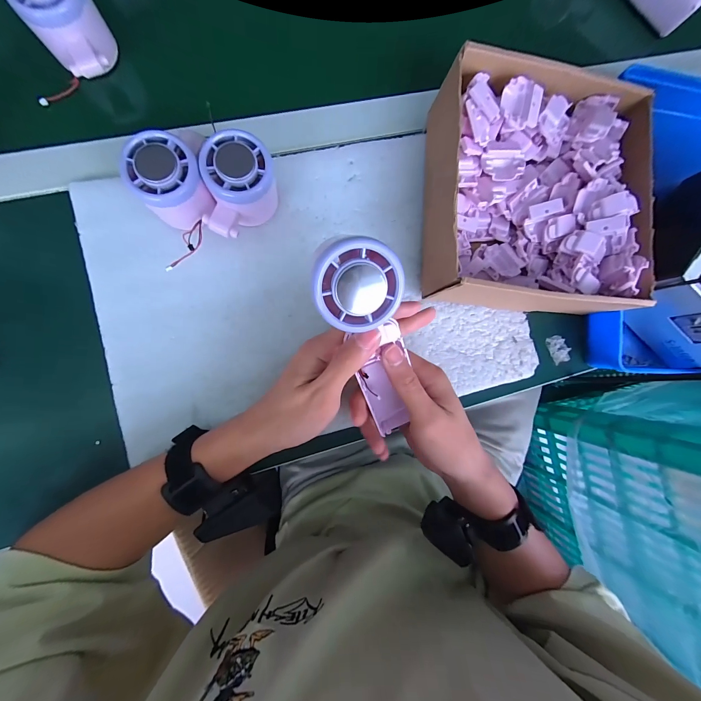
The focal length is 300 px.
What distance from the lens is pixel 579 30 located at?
399 mm

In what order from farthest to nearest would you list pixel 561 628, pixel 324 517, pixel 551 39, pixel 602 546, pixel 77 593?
pixel 602 546
pixel 551 39
pixel 324 517
pixel 561 628
pixel 77 593

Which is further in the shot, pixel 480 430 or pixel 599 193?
pixel 480 430

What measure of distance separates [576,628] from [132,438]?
401 millimetres

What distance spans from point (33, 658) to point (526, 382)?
424 mm

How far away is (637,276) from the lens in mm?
263

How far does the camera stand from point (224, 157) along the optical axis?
0.763 feet

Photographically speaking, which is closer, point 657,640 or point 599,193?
point 599,193

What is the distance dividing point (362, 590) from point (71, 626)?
0.621 ft

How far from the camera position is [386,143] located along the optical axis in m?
0.306

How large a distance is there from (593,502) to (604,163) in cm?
49.4

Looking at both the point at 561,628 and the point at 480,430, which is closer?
the point at 561,628

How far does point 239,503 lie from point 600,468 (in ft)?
1.719

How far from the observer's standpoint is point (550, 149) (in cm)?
28.4

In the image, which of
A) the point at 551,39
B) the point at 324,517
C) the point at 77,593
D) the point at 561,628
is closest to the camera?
the point at 77,593

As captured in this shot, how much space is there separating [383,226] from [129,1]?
38.7 cm

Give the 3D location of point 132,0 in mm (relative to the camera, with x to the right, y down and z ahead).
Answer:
(-248, -397, 339)

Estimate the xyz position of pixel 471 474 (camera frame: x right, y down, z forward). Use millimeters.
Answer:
(97, 100, 240)

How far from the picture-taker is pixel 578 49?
16.19 inches

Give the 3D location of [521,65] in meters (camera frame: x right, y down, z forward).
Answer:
(0.152, -0.254, 0.267)

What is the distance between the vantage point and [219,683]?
175 mm

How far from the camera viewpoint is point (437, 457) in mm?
227

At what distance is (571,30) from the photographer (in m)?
0.403
